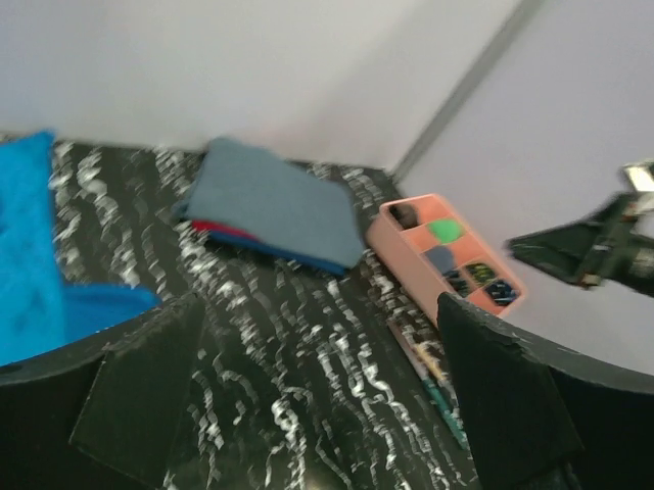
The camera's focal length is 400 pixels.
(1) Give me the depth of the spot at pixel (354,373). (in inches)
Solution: 23.8 in
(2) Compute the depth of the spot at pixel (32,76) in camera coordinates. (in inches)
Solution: 21.3 in
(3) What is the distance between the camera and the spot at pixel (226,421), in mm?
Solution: 473 mm
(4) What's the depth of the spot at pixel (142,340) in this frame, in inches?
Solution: 3.8 in
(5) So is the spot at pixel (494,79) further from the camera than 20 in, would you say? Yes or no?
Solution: yes
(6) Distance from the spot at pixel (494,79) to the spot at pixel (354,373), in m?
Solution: 0.722 m
